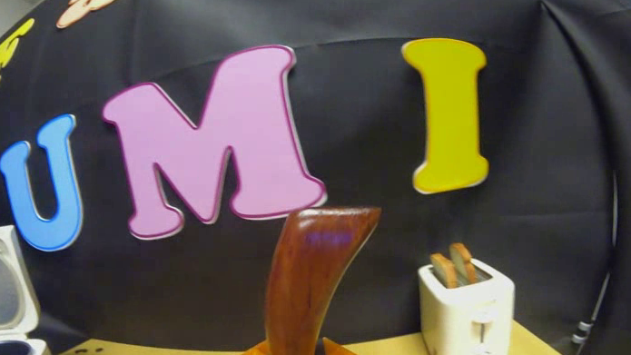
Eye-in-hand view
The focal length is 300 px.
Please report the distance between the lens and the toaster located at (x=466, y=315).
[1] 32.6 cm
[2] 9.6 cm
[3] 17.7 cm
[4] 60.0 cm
[1] 32.6 cm
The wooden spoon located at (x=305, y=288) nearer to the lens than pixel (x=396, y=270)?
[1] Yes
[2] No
[1] Yes
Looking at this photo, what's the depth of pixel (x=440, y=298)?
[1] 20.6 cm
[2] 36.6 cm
[2] 36.6 cm
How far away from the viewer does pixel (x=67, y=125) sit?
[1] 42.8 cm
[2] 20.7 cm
[1] 42.8 cm
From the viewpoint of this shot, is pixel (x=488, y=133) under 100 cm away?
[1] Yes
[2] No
[1] Yes
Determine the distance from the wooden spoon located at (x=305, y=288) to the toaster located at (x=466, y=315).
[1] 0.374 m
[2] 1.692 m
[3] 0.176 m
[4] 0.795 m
[1] 0.374 m
